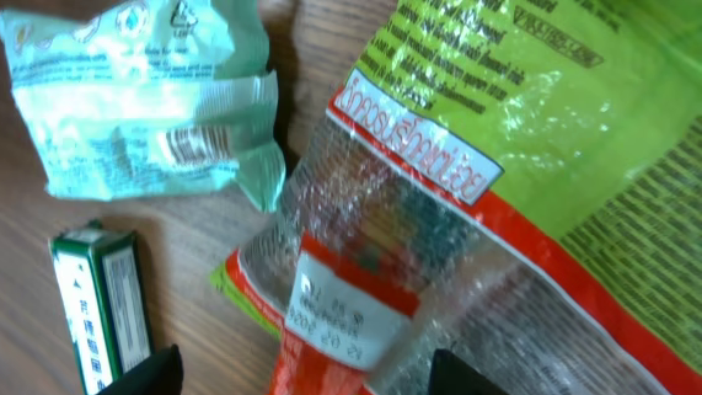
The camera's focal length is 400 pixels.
1. The teal packet located at (145,91) never gets reached by a sideways scan starting at the image centre if the scan goes which way, left or right?
Right
2. Someone told to hand over the right one of the red packet located at (351,311) and the teal packet located at (145,91), as seen in this photo, gives the red packet located at (351,311). Was that wrong?
No
3. Which side of the photo, top or bottom, should a crop start from so that the teal packet located at (145,91) disappears before the red packet located at (351,311)?
Top
